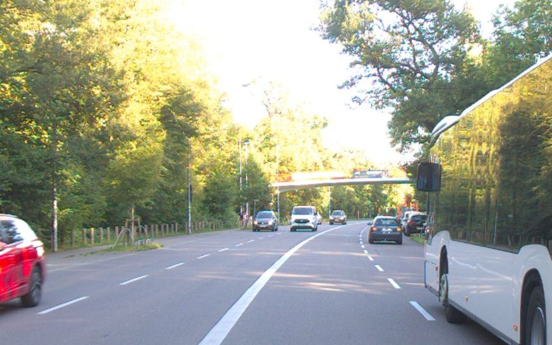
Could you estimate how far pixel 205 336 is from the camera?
11.8m

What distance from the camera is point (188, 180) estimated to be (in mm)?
70725

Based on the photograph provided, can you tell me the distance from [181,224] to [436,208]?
5933 cm

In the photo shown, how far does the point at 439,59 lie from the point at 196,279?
113ft

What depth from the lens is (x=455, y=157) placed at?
13577 millimetres

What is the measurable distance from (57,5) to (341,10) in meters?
23.5

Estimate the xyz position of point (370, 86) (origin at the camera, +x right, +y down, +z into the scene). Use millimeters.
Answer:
(6018, -5213, 60451)

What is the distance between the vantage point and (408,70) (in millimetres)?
57044

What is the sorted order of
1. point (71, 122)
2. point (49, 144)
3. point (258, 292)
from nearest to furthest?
1. point (258, 292)
2. point (49, 144)
3. point (71, 122)

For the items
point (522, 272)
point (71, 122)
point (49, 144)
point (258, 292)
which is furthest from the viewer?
point (71, 122)

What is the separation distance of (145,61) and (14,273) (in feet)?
166

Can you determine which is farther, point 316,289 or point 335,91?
point 335,91

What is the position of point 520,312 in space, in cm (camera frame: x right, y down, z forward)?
(231, 126, 885)

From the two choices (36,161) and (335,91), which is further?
(335,91)

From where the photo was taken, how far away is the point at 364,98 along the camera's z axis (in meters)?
58.2

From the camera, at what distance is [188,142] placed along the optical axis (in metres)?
69.5

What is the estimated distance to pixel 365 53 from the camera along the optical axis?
55603mm

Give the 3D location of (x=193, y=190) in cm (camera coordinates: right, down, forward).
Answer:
(-673, 145, 7867)

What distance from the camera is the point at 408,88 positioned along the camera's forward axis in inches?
2126

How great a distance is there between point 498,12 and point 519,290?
2145 inches

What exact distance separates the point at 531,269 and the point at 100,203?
4478 centimetres

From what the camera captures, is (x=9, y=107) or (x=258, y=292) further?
(x=9, y=107)

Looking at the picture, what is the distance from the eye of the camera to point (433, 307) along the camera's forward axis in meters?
15.8
